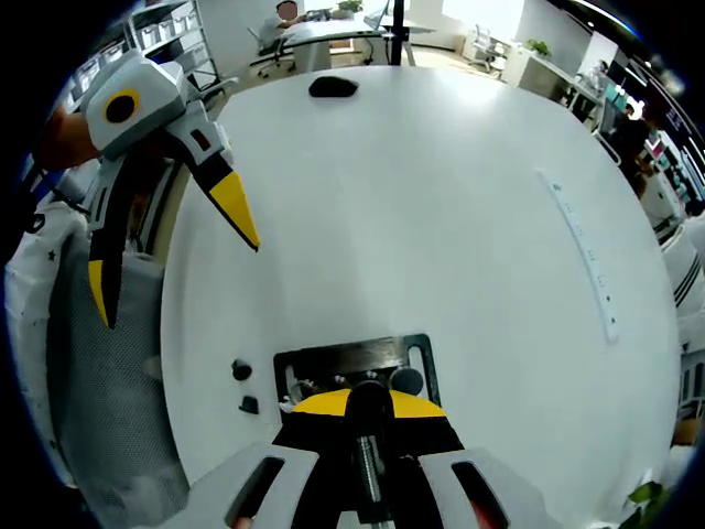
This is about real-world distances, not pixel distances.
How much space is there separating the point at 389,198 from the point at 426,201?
0.04 meters

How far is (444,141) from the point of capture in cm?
29.3

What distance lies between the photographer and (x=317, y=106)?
1.087 feet

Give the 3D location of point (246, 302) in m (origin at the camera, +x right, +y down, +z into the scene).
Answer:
(-0.117, 0.020, 0.213)

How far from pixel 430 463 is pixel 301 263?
0.674ft

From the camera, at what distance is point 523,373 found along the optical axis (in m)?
0.19

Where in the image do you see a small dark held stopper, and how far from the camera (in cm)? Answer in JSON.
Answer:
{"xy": [370, 390], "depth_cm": 11.8}

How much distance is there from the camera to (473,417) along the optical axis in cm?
17.6

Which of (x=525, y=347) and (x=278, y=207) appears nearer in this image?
(x=525, y=347)

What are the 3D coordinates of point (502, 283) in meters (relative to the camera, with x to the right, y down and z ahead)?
(0.148, 0.001, 0.218)

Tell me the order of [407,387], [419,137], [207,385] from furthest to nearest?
[419,137] → [207,385] → [407,387]

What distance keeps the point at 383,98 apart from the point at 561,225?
37.6 centimetres

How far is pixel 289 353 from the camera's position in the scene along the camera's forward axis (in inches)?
7.59

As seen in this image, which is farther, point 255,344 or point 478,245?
point 478,245

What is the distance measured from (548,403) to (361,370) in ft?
0.72

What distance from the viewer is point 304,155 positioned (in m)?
0.28

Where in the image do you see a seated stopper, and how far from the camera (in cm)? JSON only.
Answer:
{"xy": [407, 381], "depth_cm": 13.0}

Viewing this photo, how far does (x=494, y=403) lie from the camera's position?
0.585 feet

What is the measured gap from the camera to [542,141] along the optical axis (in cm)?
32.3
